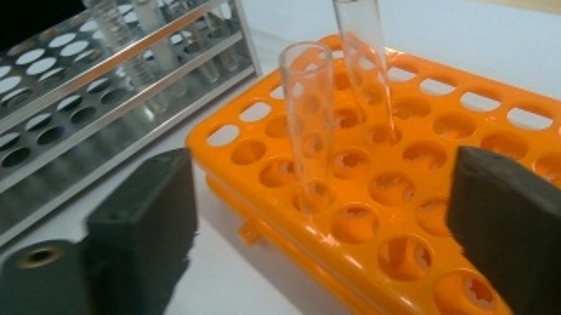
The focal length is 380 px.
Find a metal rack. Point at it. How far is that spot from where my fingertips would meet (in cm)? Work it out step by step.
Where the fingertips would meet: pixel (325, 197), depth ~ 11.2 cm
Metal rack: pixel (77, 113), depth ~ 25.0 cm
Ahead = object depth - fingertip depth = 25.0 - 11.2 = 13.8 cm
Right of the fingertips ~ -15.4 cm
Down from the fingertips ~ -4.7 cm
Total distance = sqrt(ahead**2 + right**2 + down**2) = sqrt(13.8**2 + (-15.4)**2 + (-4.7)**2) = 21.2 cm
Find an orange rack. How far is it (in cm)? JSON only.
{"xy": [373, 246], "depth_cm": 13.6}
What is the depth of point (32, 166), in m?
0.226
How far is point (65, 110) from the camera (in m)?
0.256
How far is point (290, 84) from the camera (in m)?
0.110
